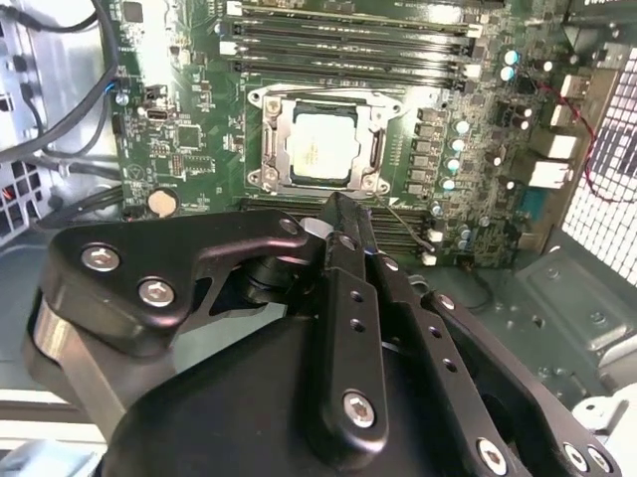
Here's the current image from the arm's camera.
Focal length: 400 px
The picture puts the spot at x=492, y=106 at a depth of 26.6 cm.
The picture puts the spot at x=324, y=73 at a depth of 25.3 cm.
The picture puts the spot at x=96, y=379 at a depth of 6.5 cm.
The picture puts the spot at x=287, y=292 at a depth of 11.5 cm.
